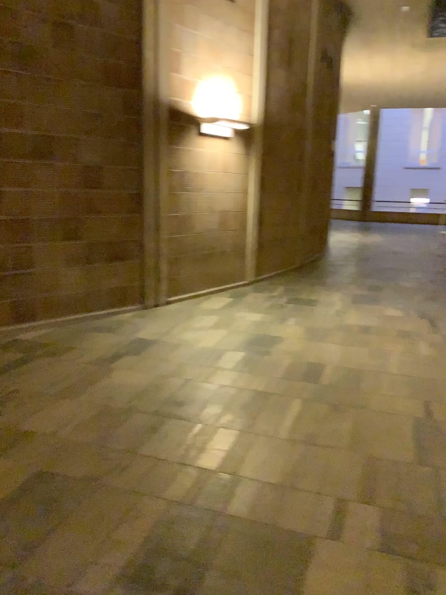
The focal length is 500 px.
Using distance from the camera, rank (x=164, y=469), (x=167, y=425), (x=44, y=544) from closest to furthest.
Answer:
(x=44, y=544)
(x=164, y=469)
(x=167, y=425)

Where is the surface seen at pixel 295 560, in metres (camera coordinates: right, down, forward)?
(0.29, 1.05, 1.94)

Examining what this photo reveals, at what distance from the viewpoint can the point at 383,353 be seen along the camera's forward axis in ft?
14.6

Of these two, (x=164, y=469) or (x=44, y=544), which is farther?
(x=164, y=469)

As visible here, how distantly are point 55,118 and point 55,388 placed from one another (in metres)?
2.64

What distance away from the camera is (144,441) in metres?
2.81

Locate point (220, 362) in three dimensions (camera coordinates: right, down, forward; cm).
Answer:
(-1, 60, 412)

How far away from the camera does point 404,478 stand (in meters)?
2.51

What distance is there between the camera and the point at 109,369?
3898 mm

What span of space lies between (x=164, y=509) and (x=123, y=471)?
0.38 m

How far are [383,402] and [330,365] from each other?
2.43 ft

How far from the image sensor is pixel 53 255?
16.2ft

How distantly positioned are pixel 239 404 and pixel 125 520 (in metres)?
1.32

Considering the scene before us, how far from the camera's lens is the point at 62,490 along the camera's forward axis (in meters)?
2.35

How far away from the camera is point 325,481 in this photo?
2475 millimetres

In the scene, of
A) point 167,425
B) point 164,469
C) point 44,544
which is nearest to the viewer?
point 44,544

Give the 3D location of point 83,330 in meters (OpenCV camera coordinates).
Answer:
(-1.37, 0.39, 4.91)

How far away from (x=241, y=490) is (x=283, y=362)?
1847 mm

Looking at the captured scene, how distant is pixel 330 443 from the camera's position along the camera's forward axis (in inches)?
112

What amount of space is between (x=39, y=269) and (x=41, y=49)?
2.03 meters

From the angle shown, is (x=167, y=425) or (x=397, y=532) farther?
(x=167, y=425)

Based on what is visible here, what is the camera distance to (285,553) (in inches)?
77.8
